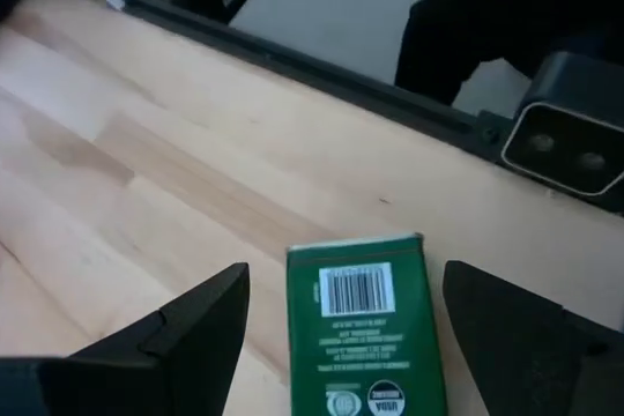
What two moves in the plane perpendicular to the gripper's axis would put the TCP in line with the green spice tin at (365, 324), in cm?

1.0 cm to the right, then 3.4 cm down.

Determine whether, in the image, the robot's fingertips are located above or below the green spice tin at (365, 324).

Above.

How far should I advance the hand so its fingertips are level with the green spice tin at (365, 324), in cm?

2.3 cm.

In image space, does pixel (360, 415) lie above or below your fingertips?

Below.

